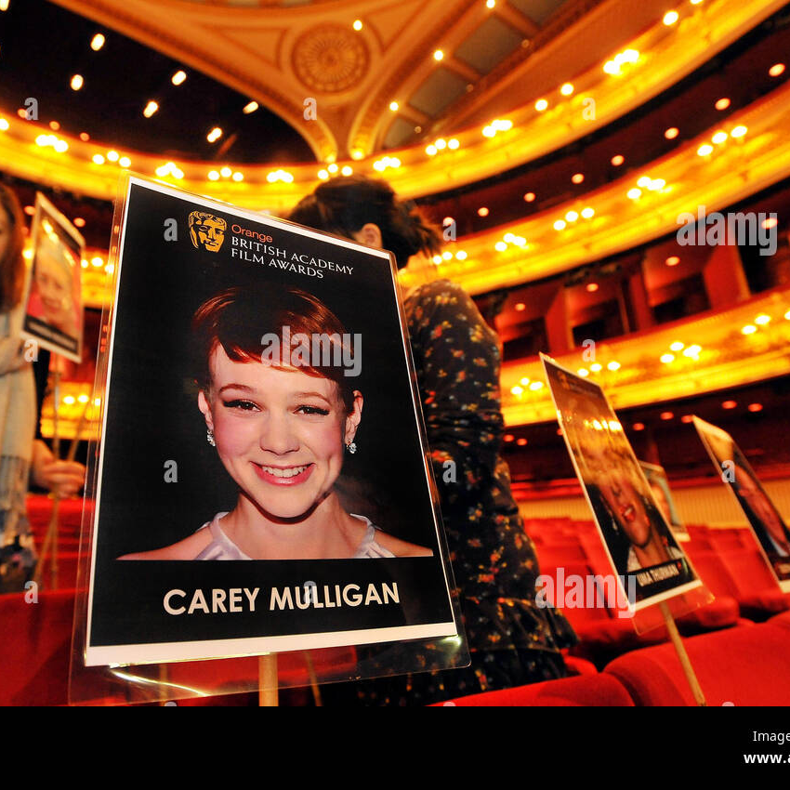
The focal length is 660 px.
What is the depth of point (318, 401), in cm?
64.1
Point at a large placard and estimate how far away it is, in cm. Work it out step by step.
Location: (255, 444)
Endpoints: (226, 205), (283, 648)
Apparent size = sqrt((283 - 226)^2 + (648 - 205)^2) = 447 px
Actual size ≈ 41.1 cm
Depth = focal length * actual size / apparent size = 660 * 41.1 / 447 = 60.7 cm
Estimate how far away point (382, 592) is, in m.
0.612
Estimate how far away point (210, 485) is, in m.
0.573
